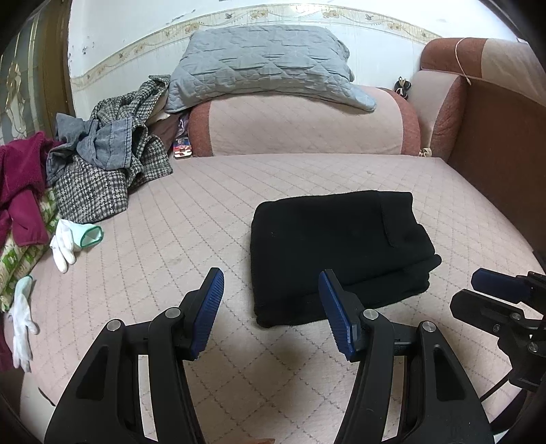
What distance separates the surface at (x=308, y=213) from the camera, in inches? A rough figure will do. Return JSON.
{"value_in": 9}
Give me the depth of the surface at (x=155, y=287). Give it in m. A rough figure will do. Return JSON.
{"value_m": 0.22}
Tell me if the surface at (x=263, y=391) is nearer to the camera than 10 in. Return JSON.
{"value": true}
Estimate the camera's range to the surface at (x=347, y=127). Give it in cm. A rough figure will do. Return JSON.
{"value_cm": 55}
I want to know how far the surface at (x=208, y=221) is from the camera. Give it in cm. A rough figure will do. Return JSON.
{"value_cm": 33}
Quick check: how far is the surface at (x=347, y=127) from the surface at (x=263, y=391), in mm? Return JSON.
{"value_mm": 644}
